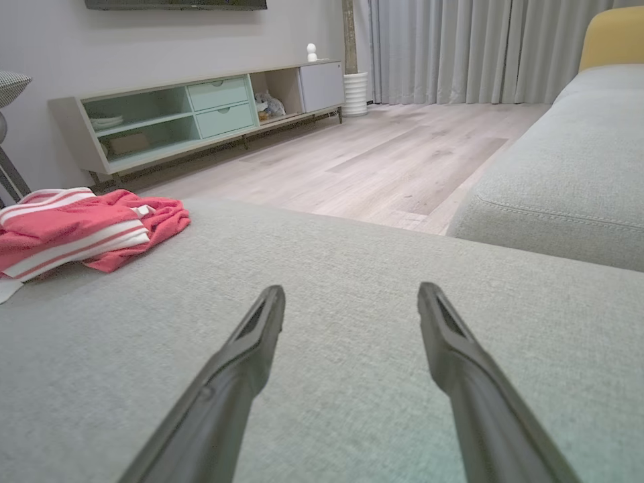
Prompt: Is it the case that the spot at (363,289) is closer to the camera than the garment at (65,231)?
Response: Yes

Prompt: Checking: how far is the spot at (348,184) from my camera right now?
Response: About 1609 millimeters

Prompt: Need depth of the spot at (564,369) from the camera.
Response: About 148 millimeters

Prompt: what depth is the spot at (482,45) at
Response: About 2993 millimeters

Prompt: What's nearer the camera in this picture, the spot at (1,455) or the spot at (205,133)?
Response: The spot at (1,455)

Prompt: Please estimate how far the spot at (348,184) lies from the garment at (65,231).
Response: About 1383 millimeters

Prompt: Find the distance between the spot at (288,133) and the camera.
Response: About 2911 millimeters

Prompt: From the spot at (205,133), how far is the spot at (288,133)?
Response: About 951 millimeters

